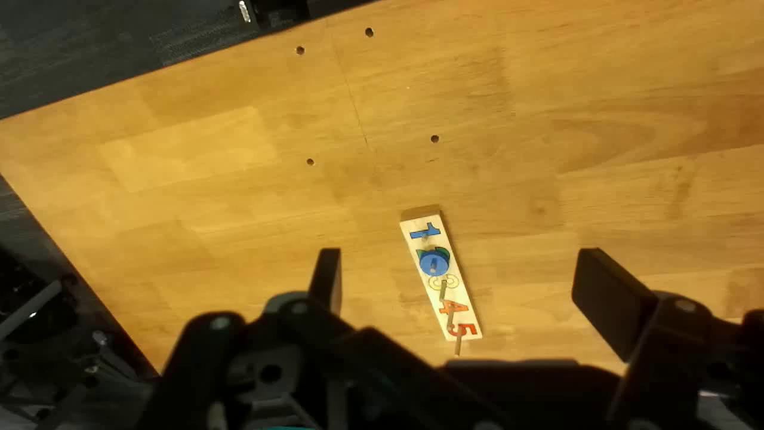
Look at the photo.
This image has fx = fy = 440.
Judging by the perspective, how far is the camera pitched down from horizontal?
55°.

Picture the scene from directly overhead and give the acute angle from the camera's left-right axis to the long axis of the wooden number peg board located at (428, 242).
69°.

